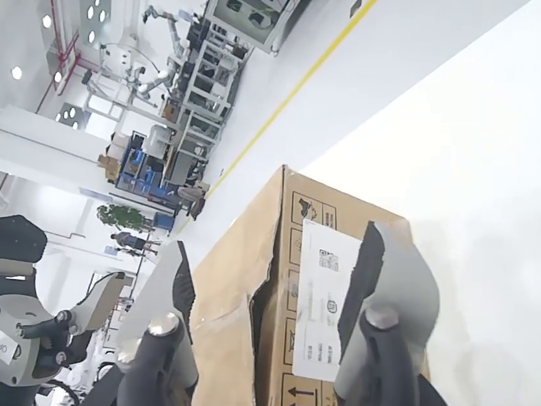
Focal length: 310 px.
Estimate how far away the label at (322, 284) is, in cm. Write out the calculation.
Real span: about 12.6 cm
Endpoints: (306, 377), (332, 229)
Span in pixels = sqrt((332 - 306)^2 + (377 - 229)^2) = 150 px
Distance from the camera = focal length * real span / span in pixels = 310 * 12.6 / 150 = 26.0 cm
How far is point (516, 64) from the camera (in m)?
0.269
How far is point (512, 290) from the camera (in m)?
0.227
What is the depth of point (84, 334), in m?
0.248
